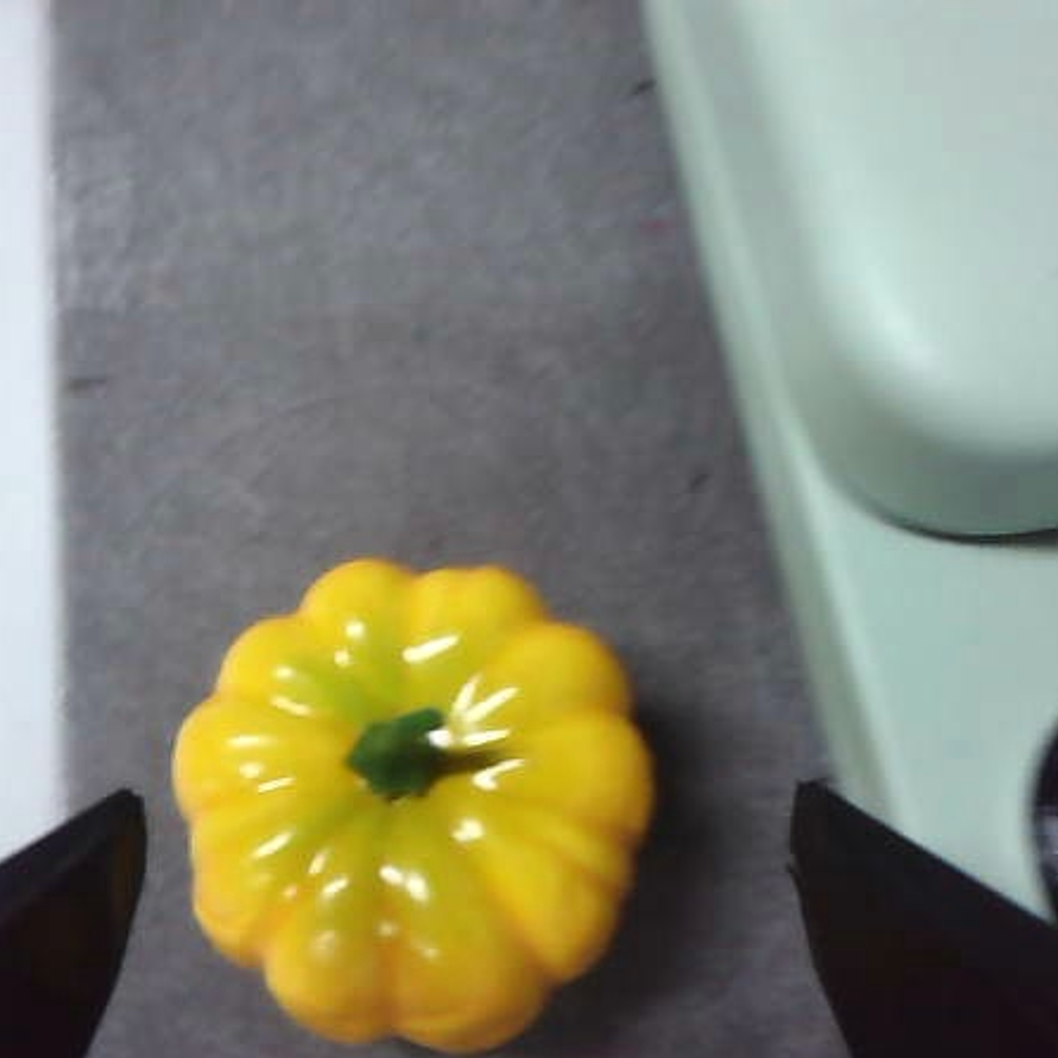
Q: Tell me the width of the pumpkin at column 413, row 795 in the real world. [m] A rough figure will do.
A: Somewhere near 0.08 m.
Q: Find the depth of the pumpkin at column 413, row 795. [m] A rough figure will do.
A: About 0.16 m from the camera.
